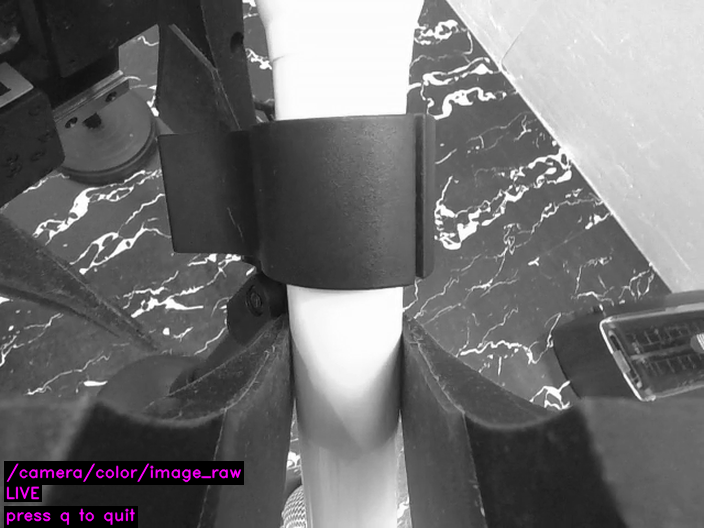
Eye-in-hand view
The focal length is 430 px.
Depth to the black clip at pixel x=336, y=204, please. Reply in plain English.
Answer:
Roughly 9.9cm from the viewpoint.
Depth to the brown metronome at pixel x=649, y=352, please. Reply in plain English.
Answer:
Its depth is about 37.1cm.
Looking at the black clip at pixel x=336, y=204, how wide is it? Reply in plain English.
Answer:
About 3.9cm, judging by the image.
